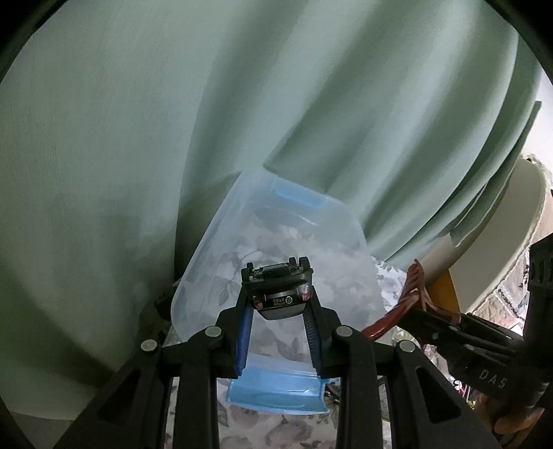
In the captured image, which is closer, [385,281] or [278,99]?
[278,99]

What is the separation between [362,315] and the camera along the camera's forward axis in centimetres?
23.0

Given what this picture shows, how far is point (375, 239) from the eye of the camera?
0.503 metres

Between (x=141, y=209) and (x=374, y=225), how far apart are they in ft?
1.618

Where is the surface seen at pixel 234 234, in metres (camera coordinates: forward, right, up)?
(0.447, -0.088, 0.007)

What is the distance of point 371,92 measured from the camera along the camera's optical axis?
0.901 ft

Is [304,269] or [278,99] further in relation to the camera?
[278,99]

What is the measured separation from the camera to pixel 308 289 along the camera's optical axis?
0.103 m

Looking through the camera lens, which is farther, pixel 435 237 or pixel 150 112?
pixel 435 237

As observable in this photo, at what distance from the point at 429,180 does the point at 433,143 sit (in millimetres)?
85

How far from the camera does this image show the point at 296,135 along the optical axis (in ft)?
1.277

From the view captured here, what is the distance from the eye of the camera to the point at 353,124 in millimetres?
328

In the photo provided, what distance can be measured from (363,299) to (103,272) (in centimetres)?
34.7

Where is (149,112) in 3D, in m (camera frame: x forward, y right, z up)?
(0.173, -0.137, 0.137)

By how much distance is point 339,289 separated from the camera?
44.1 centimetres

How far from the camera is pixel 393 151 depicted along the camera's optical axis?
36.2 centimetres

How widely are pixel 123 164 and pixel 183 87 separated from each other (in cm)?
11.3

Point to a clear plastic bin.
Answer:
[222,249]

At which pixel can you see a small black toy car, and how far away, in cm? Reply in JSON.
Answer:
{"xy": [277, 291], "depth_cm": 10.2}
